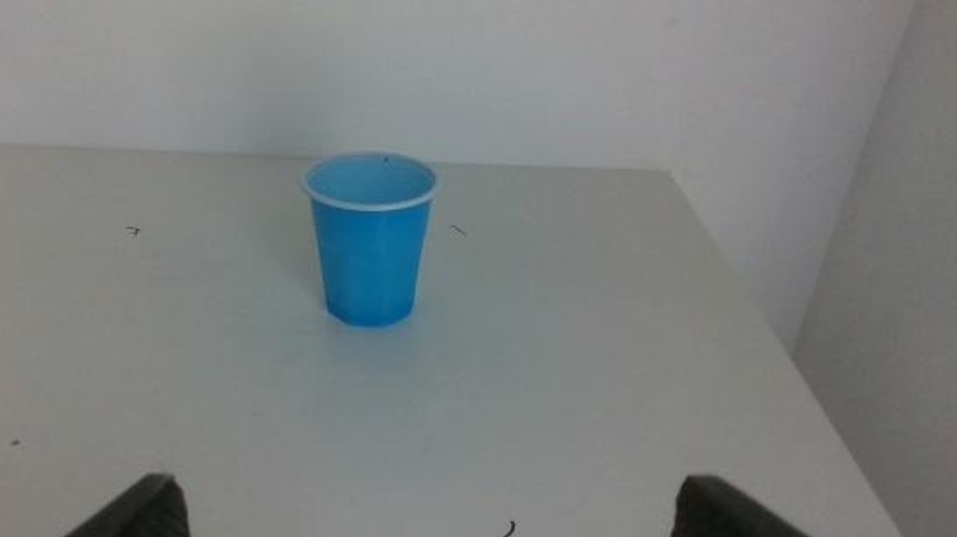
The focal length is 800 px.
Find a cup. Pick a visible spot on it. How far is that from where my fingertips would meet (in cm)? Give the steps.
Where the fingertips would meet: pixel (437, 527), depth ≈ 11.9 cm
Cup: pixel (370, 238), depth ≈ 39.1 cm
Forward = object depth - fingertip depth = 39.1 - 11.9 = 27.2 cm
Right of the fingertips ≈ -1.8 cm
Down from the fingertips ≈ -6.9 cm
Distance = √(forward² + right² + down²) = √(27.2² + (-1.8)² + (-6.9)²) = 28.1 cm
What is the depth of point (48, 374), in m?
0.39
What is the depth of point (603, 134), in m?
0.62
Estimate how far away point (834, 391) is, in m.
0.64
